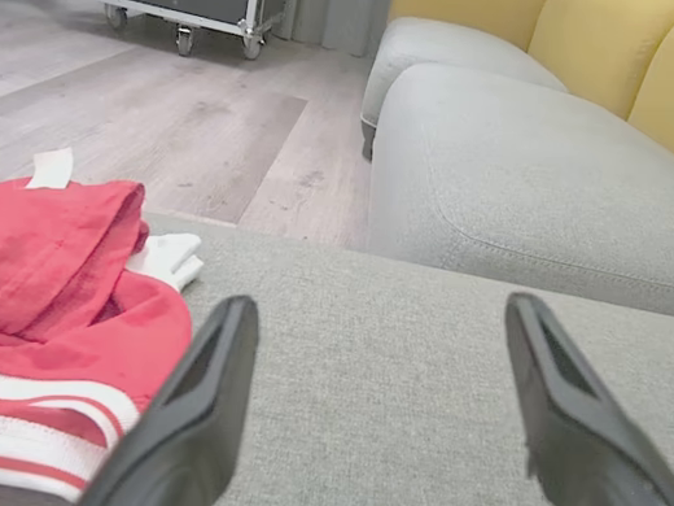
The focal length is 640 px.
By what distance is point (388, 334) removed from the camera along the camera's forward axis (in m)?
0.338

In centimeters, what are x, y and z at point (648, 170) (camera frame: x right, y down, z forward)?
(47.0, -12.4, 92.5)

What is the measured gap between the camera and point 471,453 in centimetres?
26.3

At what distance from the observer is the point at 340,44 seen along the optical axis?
3.581 metres

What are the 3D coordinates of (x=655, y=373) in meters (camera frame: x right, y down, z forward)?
(0.184, 0.070, 0.354)

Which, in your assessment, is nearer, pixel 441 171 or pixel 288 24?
pixel 441 171

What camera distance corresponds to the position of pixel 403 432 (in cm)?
26.6

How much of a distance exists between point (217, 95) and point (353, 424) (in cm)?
203.7

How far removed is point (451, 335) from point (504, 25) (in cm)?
259.7

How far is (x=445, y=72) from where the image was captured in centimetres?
139.4

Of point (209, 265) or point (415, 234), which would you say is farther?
point (415, 234)

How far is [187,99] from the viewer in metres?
2.037

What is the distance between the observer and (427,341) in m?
0.338

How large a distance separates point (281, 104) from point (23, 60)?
2.667ft

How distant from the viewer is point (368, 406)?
0.278 meters

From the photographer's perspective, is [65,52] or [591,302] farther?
[65,52]

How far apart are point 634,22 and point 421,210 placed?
131.1cm

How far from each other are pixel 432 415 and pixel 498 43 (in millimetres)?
2285

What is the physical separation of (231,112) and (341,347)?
5.868ft

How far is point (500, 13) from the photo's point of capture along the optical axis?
2643mm

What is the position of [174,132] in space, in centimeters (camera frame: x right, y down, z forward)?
(-43.3, -32.2, 173.9)

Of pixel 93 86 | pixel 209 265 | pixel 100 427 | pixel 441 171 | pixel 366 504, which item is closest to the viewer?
pixel 100 427

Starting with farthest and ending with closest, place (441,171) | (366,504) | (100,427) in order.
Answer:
1. (441,171)
2. (366,504)
3. (100,427)
